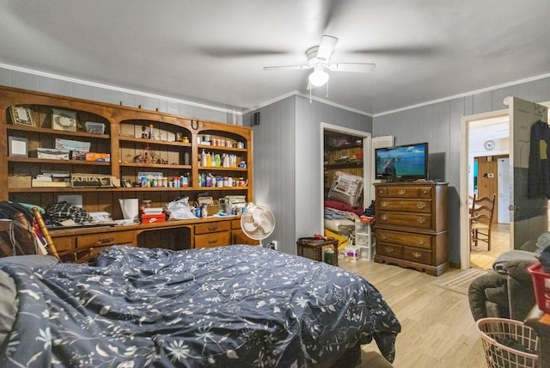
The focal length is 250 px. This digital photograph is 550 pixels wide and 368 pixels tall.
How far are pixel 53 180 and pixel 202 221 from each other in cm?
159

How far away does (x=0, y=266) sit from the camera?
1.12 meters

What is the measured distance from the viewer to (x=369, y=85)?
10.2 ft

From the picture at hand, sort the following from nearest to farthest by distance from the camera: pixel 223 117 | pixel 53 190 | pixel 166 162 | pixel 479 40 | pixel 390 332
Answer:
pixel 390 332, pixel 479 40, pixel 53 190, pixel 166 162, pixel 223 117

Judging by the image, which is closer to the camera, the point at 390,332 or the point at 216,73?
the point at 390,332

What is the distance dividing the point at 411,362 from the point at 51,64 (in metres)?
4.02

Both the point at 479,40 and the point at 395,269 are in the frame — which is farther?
the point at 395,269

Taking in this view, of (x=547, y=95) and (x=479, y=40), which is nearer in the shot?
(x=479, y=40)

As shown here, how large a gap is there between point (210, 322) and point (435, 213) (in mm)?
3181

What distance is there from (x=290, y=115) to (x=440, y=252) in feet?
8.82

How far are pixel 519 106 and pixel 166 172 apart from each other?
416 centimetres

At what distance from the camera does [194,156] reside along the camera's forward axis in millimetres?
3471

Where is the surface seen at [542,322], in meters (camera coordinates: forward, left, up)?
(0.74, -0.78, -0.40)

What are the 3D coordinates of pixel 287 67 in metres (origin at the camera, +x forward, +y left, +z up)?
(2.22, -0.11, 1.02)

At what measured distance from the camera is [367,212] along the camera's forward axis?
165 inches

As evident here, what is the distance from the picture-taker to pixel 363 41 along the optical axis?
2.13 meters

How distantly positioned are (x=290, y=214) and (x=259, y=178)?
0.84 m

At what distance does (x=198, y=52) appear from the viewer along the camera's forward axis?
2324 millimetres

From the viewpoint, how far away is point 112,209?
3.10 meters

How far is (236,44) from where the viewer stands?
7.14 feet

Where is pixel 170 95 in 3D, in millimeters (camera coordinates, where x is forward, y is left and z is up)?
(3443, 1421, 1211)

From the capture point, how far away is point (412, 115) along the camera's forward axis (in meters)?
3.97

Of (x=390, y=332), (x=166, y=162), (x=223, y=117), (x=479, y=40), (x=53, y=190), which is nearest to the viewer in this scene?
(x=390, y=332)
